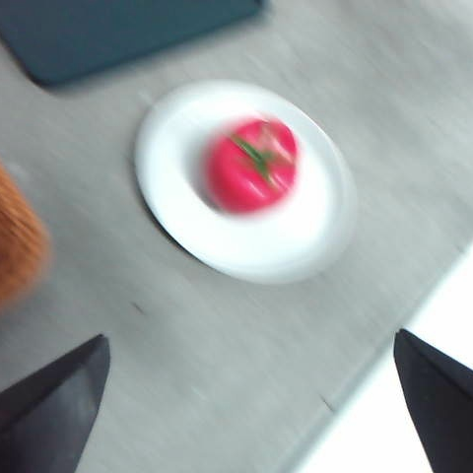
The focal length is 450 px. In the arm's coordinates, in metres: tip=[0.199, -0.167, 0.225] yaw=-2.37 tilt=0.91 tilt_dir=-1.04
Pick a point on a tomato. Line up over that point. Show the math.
Tomato: pixel (251, 164)
Going straight down, the gripper lands at: (168, 430)
Offset right in the image ≈ 0.043 m
Offset up in the image ≈ 0.188 m
Image right, in the arm's axes = (cos(yaw), sin(yaw)) = (cos(-2.37), sin(-2.37)) = (-0.717, -0.697)
Image up, in the arm's axes = (-sin(yaw), cos(yaw)) = (0.697, -0.717)
Move = offset right × image right + offset up × image up = 0.043 × (-0.717, -0.697) + 0.188 × (0.697, -0.717) = (0.100, -0.165) m
New position = tip + move = (0.199, -0.167) + (0.100, -0.165) = (0.299, -0.332) m
Length of the move = √(0.100² + (-0.165)²) = 0.193 m
Lined up before moving (within 0.02 m)? 0.193 ≥ 0.02, so no
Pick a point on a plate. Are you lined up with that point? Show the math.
Plate: pixel (310, 230)
Going straight down, the gripper lands at: (168, 430)
Offset right in the image ≈ 0.110 m
Offset up in the image ≈ 0.163 m
Image right, in the arm's axes = (cos(yaw), sin(yaw)) = (cos(-2.37), sin(-2.37)) = (-0.717, -0.697)
Image up, in the arm's axes = (-sin(yaw), cos(yaw)) = (0.697, -0.717)
Move = offset right × image right + offset up × image up = 0.110 × (-0.717, -0.697) + 0.163 × (0.697, -0.717) = (0.035, -0.194) m
New position = tip + move = (0.199, -0.167) + (0.035, -0.194) = (0.234, -0.361) m
Length of the move = √(0.035² + (-0.194)²) = 0.197 m
Lined up (within 0.02 m)? 0.197 ≥ 0.02, so no
